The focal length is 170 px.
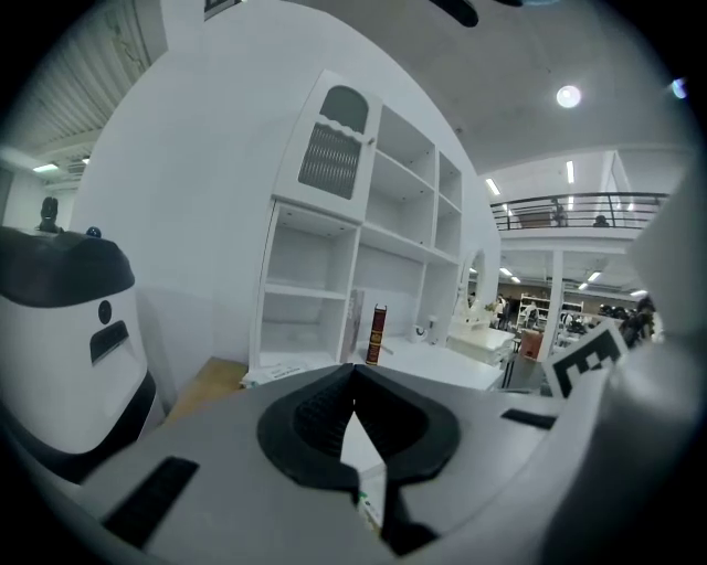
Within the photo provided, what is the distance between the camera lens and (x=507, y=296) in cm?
476.5

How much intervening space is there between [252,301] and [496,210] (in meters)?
5.984

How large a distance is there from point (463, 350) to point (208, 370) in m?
1.571

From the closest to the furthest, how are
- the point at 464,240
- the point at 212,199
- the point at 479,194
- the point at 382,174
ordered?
the point at 212,199
the point at 382,174
the point at 464,240
the point at 479,194

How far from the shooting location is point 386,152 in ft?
2.900

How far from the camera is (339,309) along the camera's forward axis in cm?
59.0

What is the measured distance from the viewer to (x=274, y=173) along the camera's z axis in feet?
2.048

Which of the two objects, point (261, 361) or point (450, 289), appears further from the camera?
point (450, 289)

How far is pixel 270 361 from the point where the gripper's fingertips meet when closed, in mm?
516

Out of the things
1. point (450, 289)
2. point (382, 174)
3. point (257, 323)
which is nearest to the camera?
point (257, 323)

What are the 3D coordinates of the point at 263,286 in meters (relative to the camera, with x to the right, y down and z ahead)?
(-0.251, 0.011, 0.438)

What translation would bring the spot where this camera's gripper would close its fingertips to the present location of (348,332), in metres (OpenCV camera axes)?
(-0.023, 0.127, 0.473)

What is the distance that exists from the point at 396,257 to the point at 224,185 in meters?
0.946

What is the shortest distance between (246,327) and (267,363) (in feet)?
0.858

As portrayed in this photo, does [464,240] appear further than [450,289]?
Yes

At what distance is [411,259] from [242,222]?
958 mm

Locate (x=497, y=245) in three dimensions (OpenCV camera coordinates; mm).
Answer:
(2098, -536, 1946)

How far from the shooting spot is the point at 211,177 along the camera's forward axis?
0.505 meters

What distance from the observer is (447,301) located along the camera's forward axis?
3.097ft

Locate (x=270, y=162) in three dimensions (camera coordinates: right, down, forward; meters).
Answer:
(-0.370, -0.537, 0.609)

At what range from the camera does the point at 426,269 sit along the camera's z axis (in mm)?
1112

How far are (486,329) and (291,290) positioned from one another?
2117mm

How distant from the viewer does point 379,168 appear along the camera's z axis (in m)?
0.661

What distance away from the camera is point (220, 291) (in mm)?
581

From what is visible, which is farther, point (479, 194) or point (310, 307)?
point (479, 194)

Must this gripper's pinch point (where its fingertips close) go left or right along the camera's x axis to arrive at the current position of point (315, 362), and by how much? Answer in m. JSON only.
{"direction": "left", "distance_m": 0.140}

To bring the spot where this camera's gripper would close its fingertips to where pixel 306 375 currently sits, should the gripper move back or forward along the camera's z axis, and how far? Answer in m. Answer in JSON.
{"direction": "back", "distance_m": 0.019}
